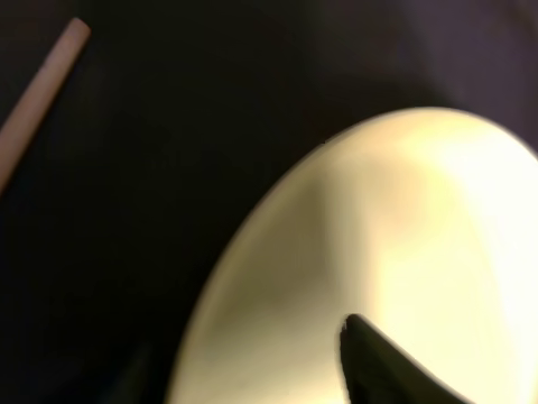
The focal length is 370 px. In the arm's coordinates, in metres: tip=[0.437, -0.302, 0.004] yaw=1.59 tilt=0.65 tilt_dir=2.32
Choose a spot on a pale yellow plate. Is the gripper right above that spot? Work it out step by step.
Pale yellow plate: at (414, 231)
Going straight down, the gripper lands at: (239, 322)
Gap right in the picture ~ 0.071 m
Gap up in the picture ~ 0.022 m
Picture right, in the arm's axes = (cos(yaw), sin(yaw)) = (cos(1.59), sin(1.59)) = (-0.019, 1.000)
Picture up, in the arm's axes = (-sin(yaw), cos(yaw)) = (-1.000, -0.019)
Move = gap right * picture right + gap up * picture up = 0.071 * (-0.019, 1.000) + 0.022 * (-1.000, -0.019) = (-0.023, 0.071) m
Target = tip + move = (0.437, -0.302) + (-0.023, 0.071) = (0.414, -0.231) m
Distance to move = sqrt((-0.023)**2 + 0.071**2) = 0.075 m
Lined up (within 0.02 m)? 0.075 >= 0.02, so no
